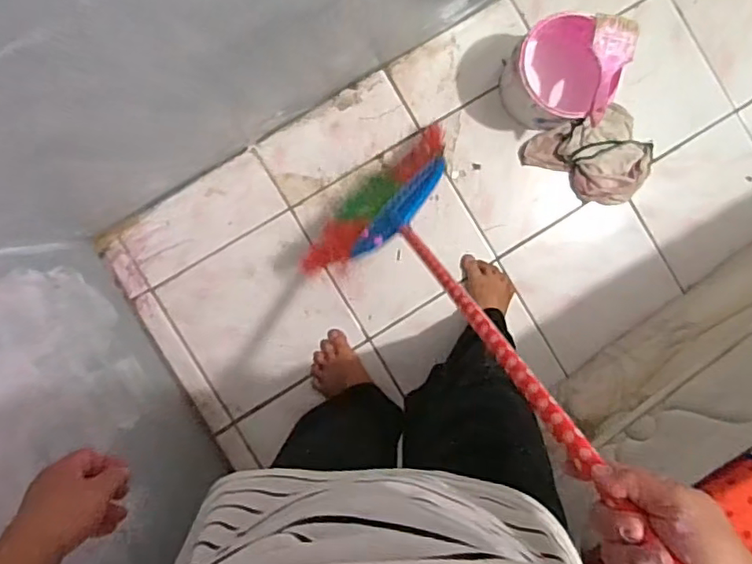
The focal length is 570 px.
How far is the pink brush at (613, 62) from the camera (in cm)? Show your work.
Opposite edges: (610, 15), (595, 123)
Real size parallel to the image plane ≈ 17.9 cm
Size in pixels = √((610 − 595)² + (123 − 15)²) = 109 px
Distance from the camera = focal length × real size ÷ size in pixels = 570 × 17.9 ÷ 109 = 93.6 cm
